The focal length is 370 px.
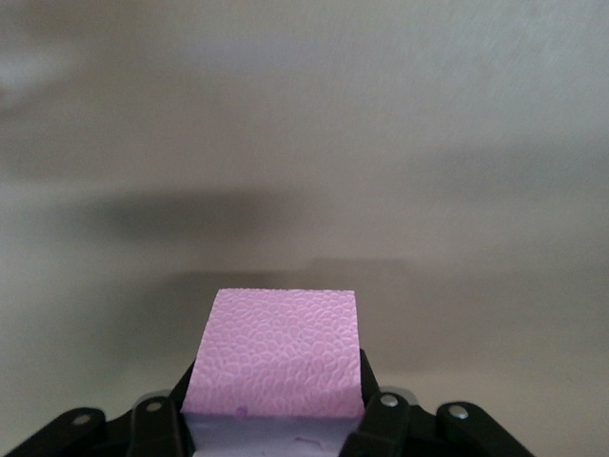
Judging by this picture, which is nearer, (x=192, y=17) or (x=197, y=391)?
(x=197, y=391)

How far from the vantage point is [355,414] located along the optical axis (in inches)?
4.26

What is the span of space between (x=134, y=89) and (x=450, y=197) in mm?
194

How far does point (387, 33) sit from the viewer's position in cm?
19.5

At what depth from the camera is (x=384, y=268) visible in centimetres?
23.0

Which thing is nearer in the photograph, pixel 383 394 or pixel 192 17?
pixel 383 394

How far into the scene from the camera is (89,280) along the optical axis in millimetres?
243

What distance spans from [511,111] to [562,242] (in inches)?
3.34

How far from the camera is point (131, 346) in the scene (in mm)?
254

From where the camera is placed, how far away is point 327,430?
110mm

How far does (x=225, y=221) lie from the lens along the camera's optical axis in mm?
227

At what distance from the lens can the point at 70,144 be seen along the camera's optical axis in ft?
0.723

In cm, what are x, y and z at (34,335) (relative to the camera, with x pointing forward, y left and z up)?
(25.7, 19.2, -7.5)

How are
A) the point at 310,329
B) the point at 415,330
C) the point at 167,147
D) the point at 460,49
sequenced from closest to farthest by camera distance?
the point at 310,329
the point at 460,49
the point at 167,147
the point at 415,330

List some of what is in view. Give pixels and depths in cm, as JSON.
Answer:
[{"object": "pink matte foam cube", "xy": [277, 355], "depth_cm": 12.7}]

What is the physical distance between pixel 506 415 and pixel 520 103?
206 millimetres

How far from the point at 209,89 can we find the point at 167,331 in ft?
0.523

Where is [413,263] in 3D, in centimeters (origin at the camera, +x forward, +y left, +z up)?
(22.8, -6.6, -2.1)
